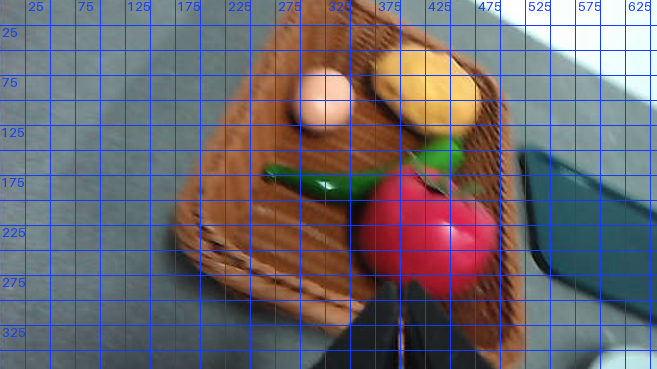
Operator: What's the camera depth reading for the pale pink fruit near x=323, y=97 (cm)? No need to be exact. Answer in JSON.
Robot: {"result_cm": 38}
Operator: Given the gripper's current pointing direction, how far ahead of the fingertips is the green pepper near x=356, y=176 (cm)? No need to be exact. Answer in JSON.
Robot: {"result_cm": 24}
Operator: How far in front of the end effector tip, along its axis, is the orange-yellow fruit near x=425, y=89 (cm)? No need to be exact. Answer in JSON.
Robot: {"result_cm": 31}
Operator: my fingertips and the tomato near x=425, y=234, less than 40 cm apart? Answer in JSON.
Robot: {"result": true}
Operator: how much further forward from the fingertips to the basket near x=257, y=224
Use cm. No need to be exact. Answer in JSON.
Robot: {"result_cm": 19}
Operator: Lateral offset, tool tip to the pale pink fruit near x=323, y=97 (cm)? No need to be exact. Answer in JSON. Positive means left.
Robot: {"left_cm": 5}
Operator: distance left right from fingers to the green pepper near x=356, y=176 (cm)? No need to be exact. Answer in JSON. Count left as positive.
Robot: {"left_cm": 3}
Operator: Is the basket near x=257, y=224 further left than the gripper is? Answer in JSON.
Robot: {"result": true}
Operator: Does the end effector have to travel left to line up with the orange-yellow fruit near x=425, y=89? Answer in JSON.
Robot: {"result": false}
